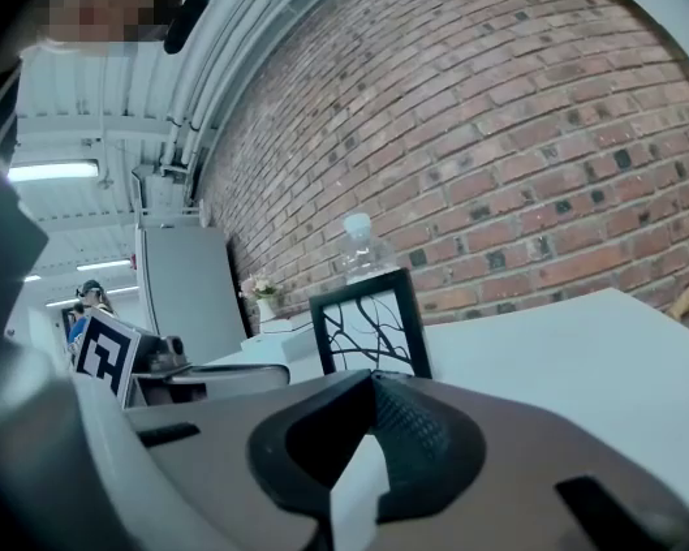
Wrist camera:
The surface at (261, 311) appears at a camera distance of 86.5 cm.
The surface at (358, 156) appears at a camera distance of 54.3 cm.
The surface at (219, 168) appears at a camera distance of 147.0 cm.
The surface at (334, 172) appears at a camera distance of 61.8 cm.
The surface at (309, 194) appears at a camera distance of 71.3 cm.
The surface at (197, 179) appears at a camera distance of 206.5 cm.
